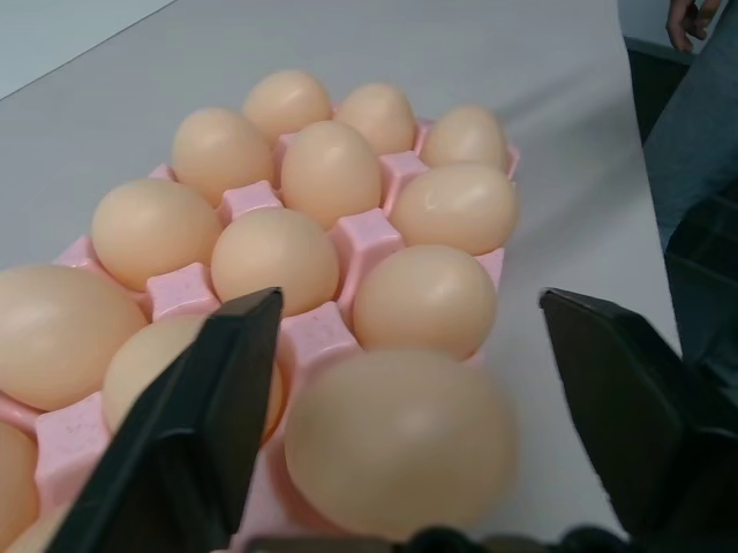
how far between point (373, 470) and point (657, 285)
[a] 40.0cm
[b] 26.3cm
[c] 17.3cm
c
Tell me how far into the scene point (308, 254) sits, measured from the camera.
[a] 8.6cm
[b] 13.9cm
[c] 5.4cm
b
What's the length of the vector from point (647, 525) to point (308, 254)?
[a] 10.4cm
[b] 4.8cm
a
